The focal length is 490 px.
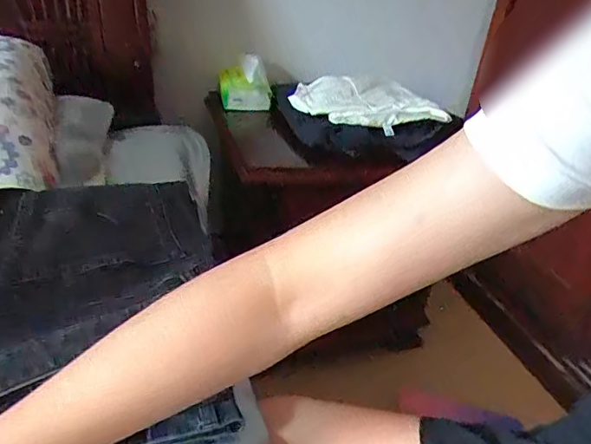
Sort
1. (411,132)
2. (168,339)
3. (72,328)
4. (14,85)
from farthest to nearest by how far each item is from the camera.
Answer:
(411,132)
(14,85)
(72,328)
(168,339)

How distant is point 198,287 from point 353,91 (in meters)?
0.802

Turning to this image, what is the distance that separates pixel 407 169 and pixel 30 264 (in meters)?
0.382

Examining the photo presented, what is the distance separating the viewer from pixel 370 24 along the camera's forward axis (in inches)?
52.53

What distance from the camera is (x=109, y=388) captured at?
0.260m

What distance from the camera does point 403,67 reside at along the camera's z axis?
4.956 feet

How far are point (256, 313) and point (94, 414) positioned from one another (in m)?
0.100

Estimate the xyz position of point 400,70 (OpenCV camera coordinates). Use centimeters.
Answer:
(32.2, -46.3, 149.6)

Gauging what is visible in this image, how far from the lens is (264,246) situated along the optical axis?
301mm

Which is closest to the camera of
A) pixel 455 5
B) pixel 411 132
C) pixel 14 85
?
pixel 14 85

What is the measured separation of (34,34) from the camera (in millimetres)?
664

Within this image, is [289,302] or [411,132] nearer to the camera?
[289,302]

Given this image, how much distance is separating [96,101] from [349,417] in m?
0.694

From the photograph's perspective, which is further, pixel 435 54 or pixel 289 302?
pixel 435 54

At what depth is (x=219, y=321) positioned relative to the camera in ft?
0.891

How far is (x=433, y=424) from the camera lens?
0.452 meters

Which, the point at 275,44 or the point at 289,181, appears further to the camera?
the point at 275,44

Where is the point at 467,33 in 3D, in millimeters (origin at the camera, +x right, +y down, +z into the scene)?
(583, -638, 1656)

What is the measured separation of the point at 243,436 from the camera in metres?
0.436

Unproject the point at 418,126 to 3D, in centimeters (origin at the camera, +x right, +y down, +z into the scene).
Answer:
(23.6, -18.4, 94.1)

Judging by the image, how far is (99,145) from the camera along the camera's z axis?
0.755 m

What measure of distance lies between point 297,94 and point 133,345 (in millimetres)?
828

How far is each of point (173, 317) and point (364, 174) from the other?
0.676 m
